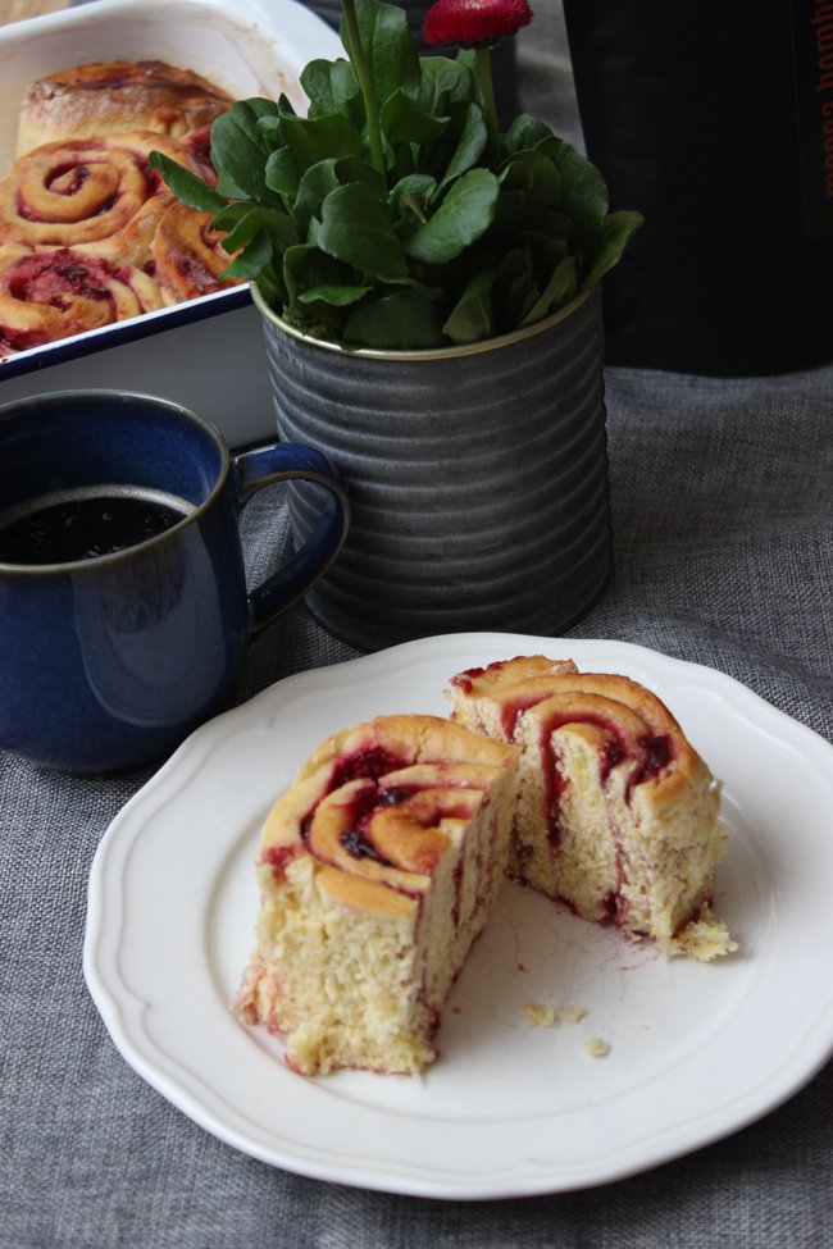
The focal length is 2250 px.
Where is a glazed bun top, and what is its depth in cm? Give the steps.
Position in the image: (117, 101)
Opposite edges: (19, 112), (230, 96)
Apparent size = sqrt((230 - 19)^2 + (112 - 96)^2) = 212 px
Physical size: about 7.9 cm
Depth = focal length * physical size / apparent size = 2250 * 7.9 / 212 = 83.8 cm
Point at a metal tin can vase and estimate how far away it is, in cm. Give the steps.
Position in the image: (454, 478)
Opposite edges: (272, 381), (610, 557)
Apparent size = sqrt((610 - 272)^2 + (557 - 381)^2) = 381 px
Physical size: about 11.1 cm
Depth = focal length * physical size / apparent size = 2250 * 11.1 / 381 = 65.6 cm
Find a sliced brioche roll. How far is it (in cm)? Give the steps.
Position in the image: (377, 890)
Opposite edges: (308, 1072), (441, 719)
Apparent size = sqrt((441 - 308)^2 + (1072 - 719)^2) = 377 px
Physical size: about 9.3 cm
Depth = focal length * physical size / apparent size = 2250 * 9.3 / 377 = 55.5 cm
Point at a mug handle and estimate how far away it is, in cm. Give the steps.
Position in the image: (318, 541)
Opposite edges: (290, 606), (292, 442)
Apparent size = sqrt((292 - 290)^2 + (606 - 442)^2) = 164 px
Physical size: about 4.8 cm
Depth = focal length * physical size / apparent size = 2250 * 4.8 / 164 = 65.9 cm
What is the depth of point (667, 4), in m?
0.697
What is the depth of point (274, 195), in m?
0.635
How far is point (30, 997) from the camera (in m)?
0.596
